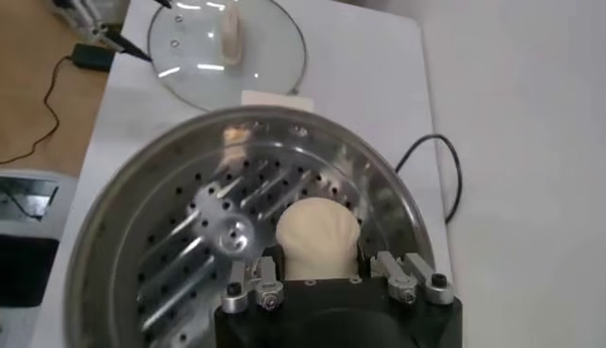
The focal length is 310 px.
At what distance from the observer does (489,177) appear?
47.7 centimetres

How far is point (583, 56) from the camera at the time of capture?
0.357m

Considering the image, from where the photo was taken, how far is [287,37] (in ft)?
1.958

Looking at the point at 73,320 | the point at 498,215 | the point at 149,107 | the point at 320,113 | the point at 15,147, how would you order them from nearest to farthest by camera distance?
the point at 73,320
the point at 498,215
the point at 149,107
the point at 320,113
the point at 15,147

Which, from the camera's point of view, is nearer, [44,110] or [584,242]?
[584,242]

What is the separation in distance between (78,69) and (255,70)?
3.734 ft

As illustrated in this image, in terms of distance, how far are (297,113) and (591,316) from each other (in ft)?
1.186

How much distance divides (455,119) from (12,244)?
3.415ft

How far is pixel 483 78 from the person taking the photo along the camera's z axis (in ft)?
1.684

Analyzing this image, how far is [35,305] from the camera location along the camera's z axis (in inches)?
30.79

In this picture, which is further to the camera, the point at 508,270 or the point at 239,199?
the point at 508,270

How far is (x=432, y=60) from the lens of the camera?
25.91 inches

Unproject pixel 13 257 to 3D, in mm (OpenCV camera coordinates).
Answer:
(-709, 189, 750)

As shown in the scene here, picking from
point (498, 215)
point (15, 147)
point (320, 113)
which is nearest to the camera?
point (498, 215)

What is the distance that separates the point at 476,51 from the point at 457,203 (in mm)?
266

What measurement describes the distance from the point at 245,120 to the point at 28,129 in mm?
1283

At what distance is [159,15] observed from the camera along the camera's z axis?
22.12 inches

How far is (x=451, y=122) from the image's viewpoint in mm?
579

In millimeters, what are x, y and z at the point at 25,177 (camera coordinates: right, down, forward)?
(-810, -8, 890)

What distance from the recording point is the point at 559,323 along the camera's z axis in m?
0.344

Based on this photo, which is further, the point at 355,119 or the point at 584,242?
the point at 355,119

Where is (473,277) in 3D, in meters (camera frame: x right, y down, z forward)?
(0.262, 0.152, 0.482)

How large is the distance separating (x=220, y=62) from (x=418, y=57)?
0.418 metres
